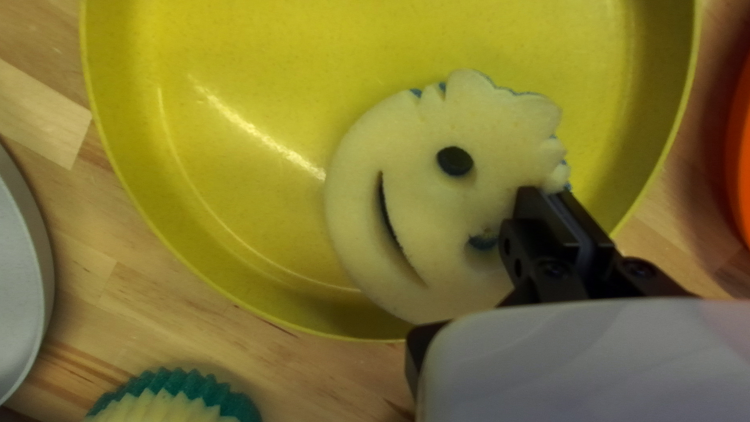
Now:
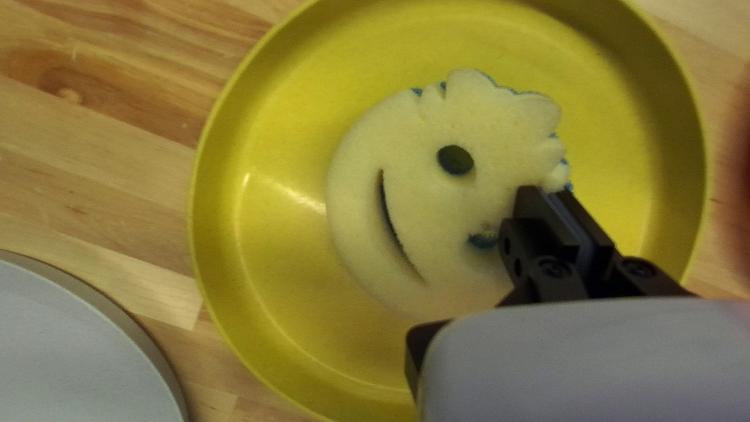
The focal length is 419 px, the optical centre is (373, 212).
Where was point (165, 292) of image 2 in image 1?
[42, 116]
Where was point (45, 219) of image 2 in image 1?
out of view
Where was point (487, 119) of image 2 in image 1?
moved
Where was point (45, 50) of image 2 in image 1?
out of view
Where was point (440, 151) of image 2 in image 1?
moved
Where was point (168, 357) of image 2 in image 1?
[39, 198]
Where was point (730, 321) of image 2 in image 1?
on the gripper
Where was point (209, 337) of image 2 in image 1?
[90, 182]
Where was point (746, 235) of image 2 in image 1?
[697, 178]
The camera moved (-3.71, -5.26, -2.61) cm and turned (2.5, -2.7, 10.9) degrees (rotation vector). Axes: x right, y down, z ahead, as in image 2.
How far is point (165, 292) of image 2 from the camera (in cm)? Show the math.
Match in image 1: (42, 116)
Lens distortion: small
Corrected for the turn = (42, 116) rotated by (-2.5, 2.7, -10.9) degrees = (65, 198)
Disparity in x = 65 - 165 = -100 px
Pixels from centre = 65 - 373 = -308 px
Depth = (focal length * move right - pixels from centre * move ahead) / disparity = (419 * (-3.71) - (-308) * (-2.61)) / (-100) = (-1554.49 - 803.88) / (-100) = -2358.37 / (-100) = 23.6 cm
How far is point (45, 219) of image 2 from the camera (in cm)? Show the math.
Match in image 1: out of view, so can't triangulate
Estimated depth ≈ 22.2 cm
